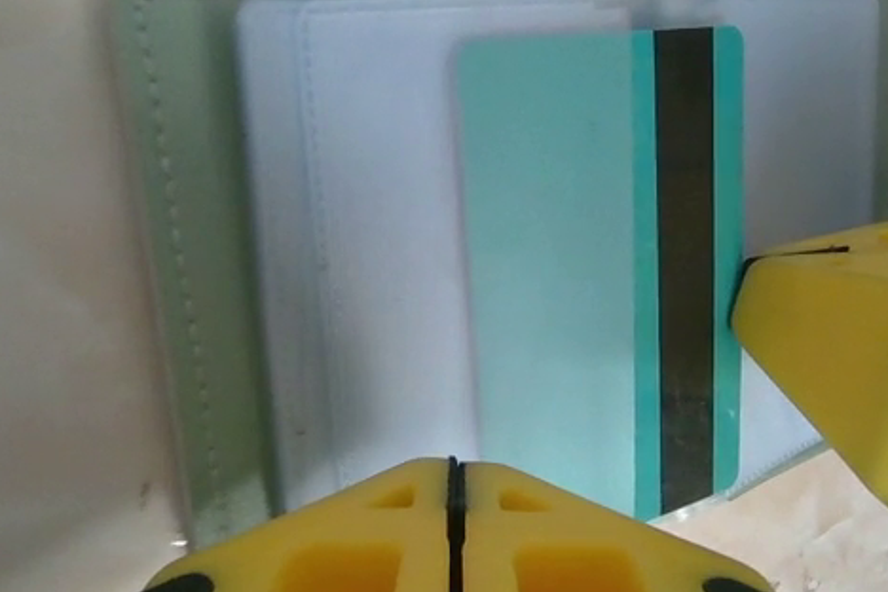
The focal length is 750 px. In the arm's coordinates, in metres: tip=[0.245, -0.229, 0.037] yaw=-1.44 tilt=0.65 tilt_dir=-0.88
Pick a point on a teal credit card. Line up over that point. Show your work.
Teal credit card: at (598, 139)
Going straight down, the gripper lands at: (388, 445)
Error right in the picture ~ 0.036 m
Error up in the picture ~ 0.044 m
Picture right, in the arm's axes = (cos(yaw), sin(yaw)) = (cos(-1.44), sin(-1.44)) = (0.130, -0.991)
Picture up, in the arm's axes = (-sin(yaw), cos(yaw)) = (0.991, 0.130)
Move = error right * picture right + error up * picture up = 0.036 * (0.130, -0.991) + 0.044 * (0.991, 0.130) = (0.048, -0.030) m
Target = tip + move = (0.245, -0.229) + (0.048, -0.030) = (0.293, -0.259) m
Distance to move = sqrt(0.048**2 + (-0.030)**2) = 0.057 m
Lined up before moving (within 0.02 m)? 0.057 >= 0.02, so no
